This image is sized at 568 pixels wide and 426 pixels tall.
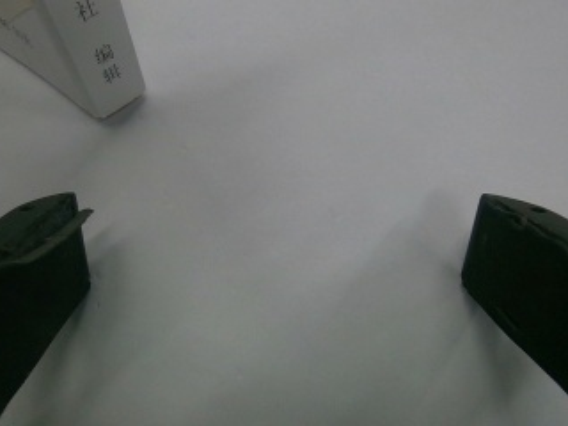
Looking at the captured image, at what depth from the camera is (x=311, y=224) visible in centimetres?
10.2

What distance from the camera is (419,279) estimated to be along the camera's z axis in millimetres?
99

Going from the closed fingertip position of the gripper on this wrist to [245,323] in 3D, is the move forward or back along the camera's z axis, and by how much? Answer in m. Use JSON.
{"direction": "back", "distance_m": 0.023}

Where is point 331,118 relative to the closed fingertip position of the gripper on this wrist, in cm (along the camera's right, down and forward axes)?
(1.4, -3.5, 0.3)

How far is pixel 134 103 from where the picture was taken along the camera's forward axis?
0.365 ft

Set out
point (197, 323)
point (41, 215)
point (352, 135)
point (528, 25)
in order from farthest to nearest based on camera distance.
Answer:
1. point (528, 25)
2. point (352, 135)
3. point (197, 323)
4. point (41, 215)

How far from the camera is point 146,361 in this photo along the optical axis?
0.085 m

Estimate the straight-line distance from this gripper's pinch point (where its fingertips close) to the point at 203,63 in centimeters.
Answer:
6.0

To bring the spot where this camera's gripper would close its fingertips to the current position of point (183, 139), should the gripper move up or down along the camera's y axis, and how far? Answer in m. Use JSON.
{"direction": "up", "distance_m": 0.028}

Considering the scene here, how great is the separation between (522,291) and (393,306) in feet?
0.093

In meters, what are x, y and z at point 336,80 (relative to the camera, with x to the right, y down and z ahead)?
(0.016, -0.041, 0.122)

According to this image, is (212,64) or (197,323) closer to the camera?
(197,323)

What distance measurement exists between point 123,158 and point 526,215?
0.096 m

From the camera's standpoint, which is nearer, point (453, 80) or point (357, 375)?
point (357, 375)

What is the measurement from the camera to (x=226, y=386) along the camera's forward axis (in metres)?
0.085

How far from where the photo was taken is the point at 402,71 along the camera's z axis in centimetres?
12.6

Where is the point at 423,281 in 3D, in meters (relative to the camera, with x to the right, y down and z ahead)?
(0.034, 0.017, 0.099)

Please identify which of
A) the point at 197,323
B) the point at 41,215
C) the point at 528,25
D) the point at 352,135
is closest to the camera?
the point at 41,215

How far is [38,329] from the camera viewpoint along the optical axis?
6.4cm

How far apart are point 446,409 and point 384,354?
1.7cm

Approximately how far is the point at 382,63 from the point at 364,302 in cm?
7.8

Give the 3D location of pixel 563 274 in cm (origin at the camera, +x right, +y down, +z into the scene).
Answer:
(4.6, 1.0, 6.8)

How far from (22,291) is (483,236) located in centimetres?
8.8

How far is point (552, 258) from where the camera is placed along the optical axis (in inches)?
2.73

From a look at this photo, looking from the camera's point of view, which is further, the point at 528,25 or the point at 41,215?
the point at 528,25

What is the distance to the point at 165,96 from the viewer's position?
113 millimetres

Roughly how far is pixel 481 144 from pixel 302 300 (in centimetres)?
7.2
